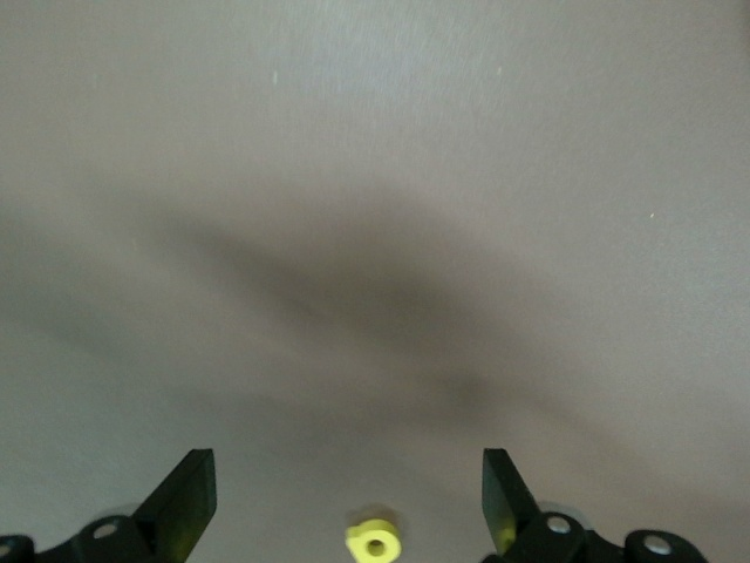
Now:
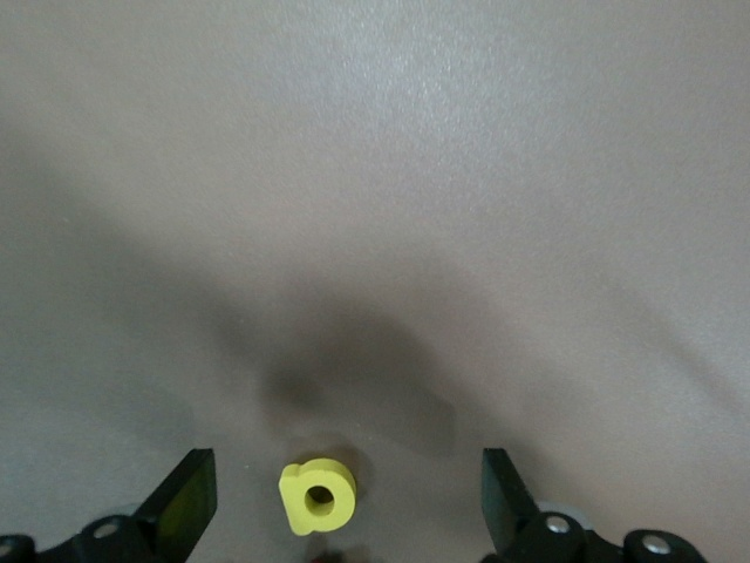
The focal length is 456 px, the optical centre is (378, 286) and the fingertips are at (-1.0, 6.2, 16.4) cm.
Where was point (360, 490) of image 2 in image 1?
[402, 534]
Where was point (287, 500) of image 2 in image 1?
[354, 551]
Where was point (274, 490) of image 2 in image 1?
[344, 543]
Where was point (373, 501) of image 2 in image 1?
[411, 538]
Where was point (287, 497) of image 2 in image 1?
[354, 550]
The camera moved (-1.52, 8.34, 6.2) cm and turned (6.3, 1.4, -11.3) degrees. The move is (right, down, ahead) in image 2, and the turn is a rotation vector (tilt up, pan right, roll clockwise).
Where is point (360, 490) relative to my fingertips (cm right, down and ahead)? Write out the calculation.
Same point in image 1: (402, 534)
Lens distortion: small
With the camera's turn undone = (402, 534) rotated by (-6.3, -1.4, 11.3) degrees = (335, 602)
Disparity in y = 602 - 490 = 112 px
Pixels from centre = 602 - 286 = 316 px
Depth = (focal length * move down - pixels from centre * move ahead) / disparity = (456 * 8.34 - 316 * 6.2) / 112 = (3803.04 - 1959.2) / 112 = 1843.84 / 112 = 16.5 cm
Right of the camera = (x - centre x) * depth / focal length = (360 - 378) * 16.5 / 456 = -0.7 cm
Down from the camera = (y - centre y) * depth / focal length = (490 - 286) * 16.5 / 456 = 7.4 cm
Offset = (right, down, depth) - fingertips = (-0.7, 7.4, 16.5) - (-1.0, 6.2, 16.4) = (0.3, 1.2, 0.1) cm
Between the fingers? maybe
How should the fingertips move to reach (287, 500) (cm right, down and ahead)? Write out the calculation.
Same point in image 1: (354, 551)
Lens distortion: small
With the camera's turn undone = (354, 551) rotated by (-6.3, -1.4, 11.3) degrees = (280, 612)
Disparity in y = 612 - 500 = 112 px
Pixels from centre = 612 - 286 = 326 px
Depth = (focal length * move down - pixels from centre * move ahead) / disparity = (456 * 8.34 - 326 * 6.2) / 112 = (3803.04 - 2021.2) / 112 = 1781.84 / 112 = 15.9 cm
Right of the camera = (x - centre x) * depth / focal length = (287 - 378) * 15.9 / 456 = -3.2 cm
Down from the camera = (y - centre y) * depth / focal length = (500 - 286) * 15.9 / 456 = 7.5 cm
Offset = (right, down, depth) - fingertips = (-3.2, 7.5, 15.9) - (-1.0, 6.2, 16.4) = (-2.2, 1.3, -0.5) cm
Between the fingers? maybe
